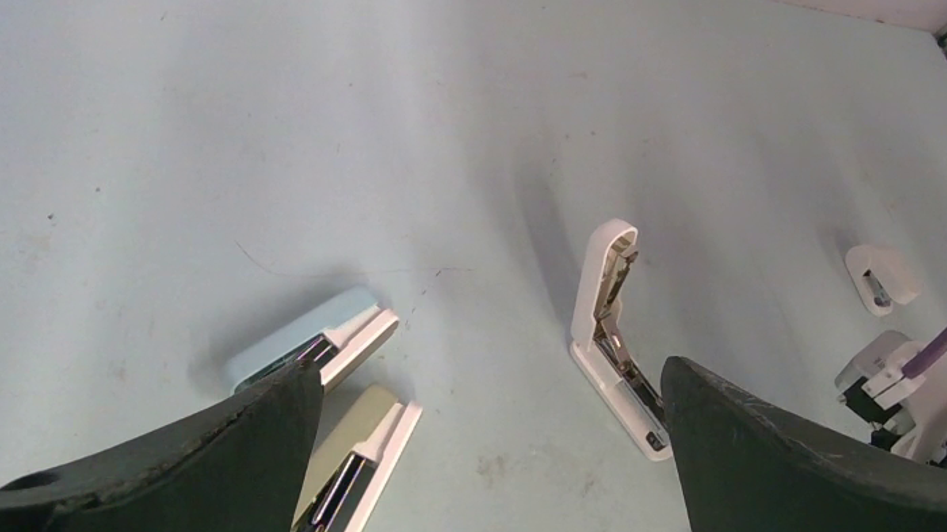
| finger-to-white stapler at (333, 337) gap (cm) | 23.0 |
